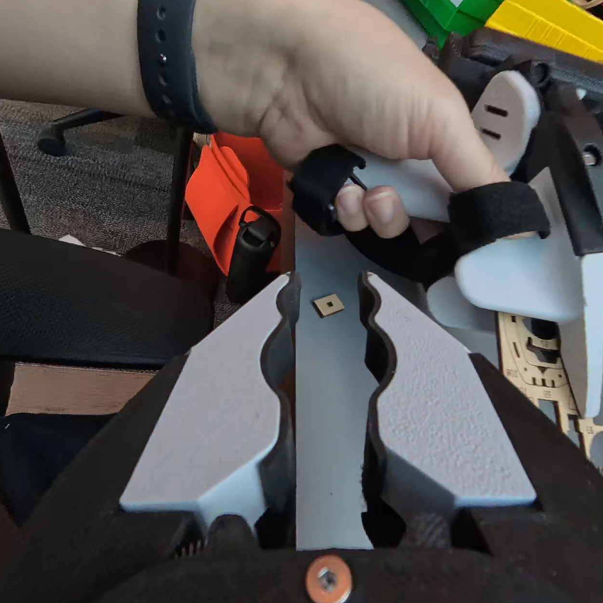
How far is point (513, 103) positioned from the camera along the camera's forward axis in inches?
6.47

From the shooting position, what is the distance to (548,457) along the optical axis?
0.07 metres

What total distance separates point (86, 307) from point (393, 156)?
0.23 meters

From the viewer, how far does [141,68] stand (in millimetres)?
166

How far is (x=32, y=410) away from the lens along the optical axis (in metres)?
0.79

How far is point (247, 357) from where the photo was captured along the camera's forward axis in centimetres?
9.5

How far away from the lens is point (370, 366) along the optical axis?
0.11 meters

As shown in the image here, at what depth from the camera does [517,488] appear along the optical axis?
0.06 meters

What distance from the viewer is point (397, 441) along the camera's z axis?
7.1 cm

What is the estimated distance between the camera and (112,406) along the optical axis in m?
0.83

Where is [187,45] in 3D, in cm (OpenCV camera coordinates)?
(-4.2, -9.7, 15.5)

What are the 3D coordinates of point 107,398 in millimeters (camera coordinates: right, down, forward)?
(-397, 203, 846)

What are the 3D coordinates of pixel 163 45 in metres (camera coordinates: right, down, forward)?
(-0.052, -0.098, 0.157)

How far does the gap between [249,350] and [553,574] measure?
0.07 m
